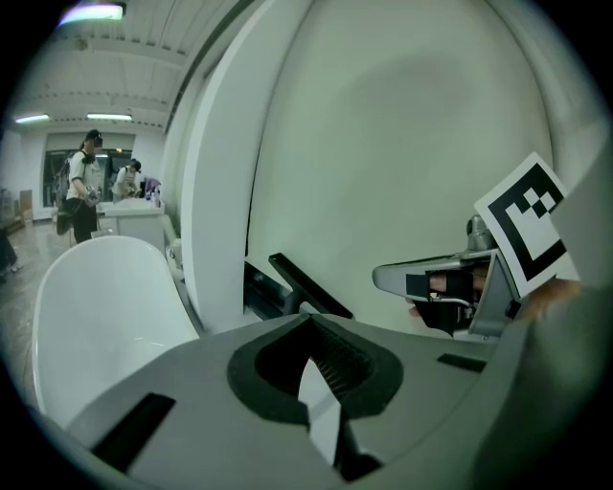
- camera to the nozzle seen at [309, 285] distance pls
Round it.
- ~35 centimeters
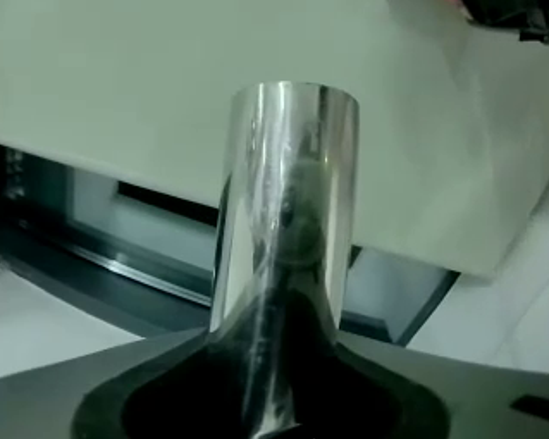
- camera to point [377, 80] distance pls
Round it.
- ~17 centimeters
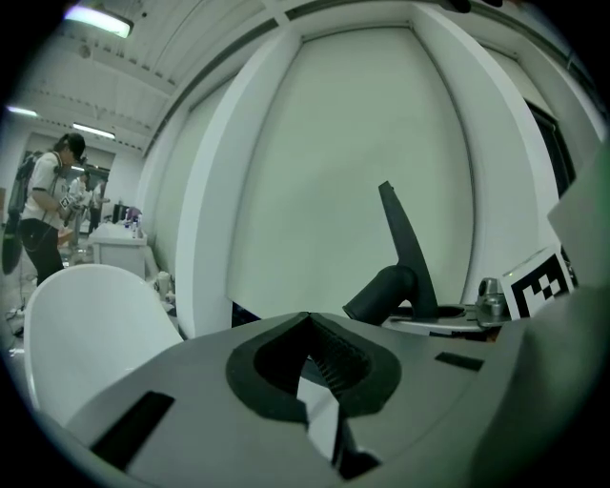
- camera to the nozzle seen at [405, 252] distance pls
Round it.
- ~14 centimeters
